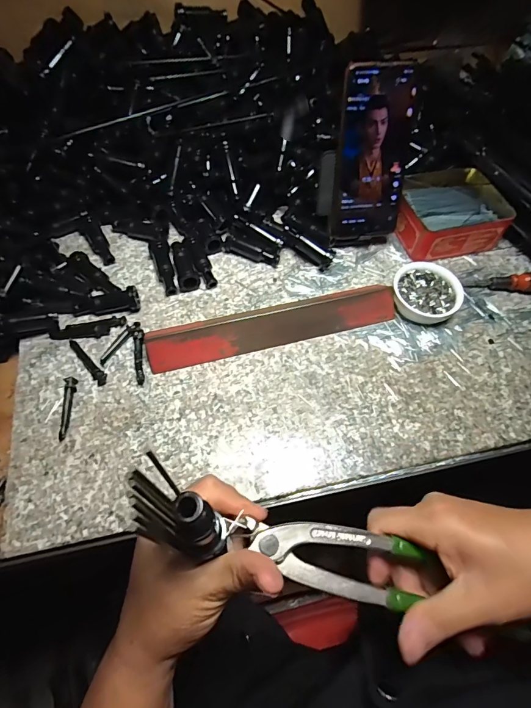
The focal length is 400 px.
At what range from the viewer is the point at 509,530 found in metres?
0.234

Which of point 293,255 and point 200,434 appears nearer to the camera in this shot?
point 200,434

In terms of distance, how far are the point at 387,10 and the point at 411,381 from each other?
0.535m

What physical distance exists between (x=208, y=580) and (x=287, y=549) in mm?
47

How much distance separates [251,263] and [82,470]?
0.280 meters

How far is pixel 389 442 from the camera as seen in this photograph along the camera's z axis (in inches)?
14.36

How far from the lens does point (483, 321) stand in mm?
442

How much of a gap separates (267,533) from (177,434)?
0.495 feet

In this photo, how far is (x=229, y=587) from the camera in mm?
212

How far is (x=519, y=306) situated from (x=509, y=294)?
0.018 m

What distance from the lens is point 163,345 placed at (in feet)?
1.246

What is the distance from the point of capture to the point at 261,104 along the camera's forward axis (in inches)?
19.42

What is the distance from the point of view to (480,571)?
224 millimetres

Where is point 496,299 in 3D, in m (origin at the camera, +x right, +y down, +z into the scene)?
(0.267, -0.063, 0.460)

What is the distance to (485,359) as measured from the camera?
41.5cm

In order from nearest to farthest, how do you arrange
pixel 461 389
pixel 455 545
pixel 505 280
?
pixel 455 545 → pixel 461 389 → pixel 505 280

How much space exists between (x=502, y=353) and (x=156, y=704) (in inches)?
16.48

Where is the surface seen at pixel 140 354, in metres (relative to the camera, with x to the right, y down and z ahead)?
(-0.124, 0.001, 0.394)

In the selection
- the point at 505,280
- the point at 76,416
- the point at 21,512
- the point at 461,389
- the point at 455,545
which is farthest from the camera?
the point at 505,280

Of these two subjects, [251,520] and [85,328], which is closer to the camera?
[251,520]

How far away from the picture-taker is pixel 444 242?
465 millimetres

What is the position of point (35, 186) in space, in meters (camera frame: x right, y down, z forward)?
(-0.275, -0.200, 0.476)

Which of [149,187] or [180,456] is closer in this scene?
[180,456]
